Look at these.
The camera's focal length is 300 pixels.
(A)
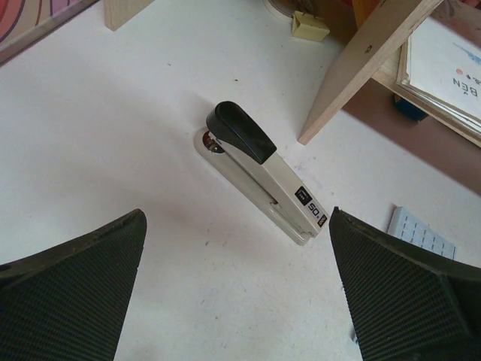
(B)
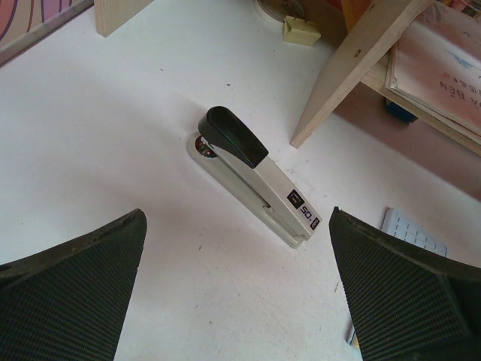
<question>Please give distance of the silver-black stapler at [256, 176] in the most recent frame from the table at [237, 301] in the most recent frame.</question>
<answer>10.6 cm.</answer>
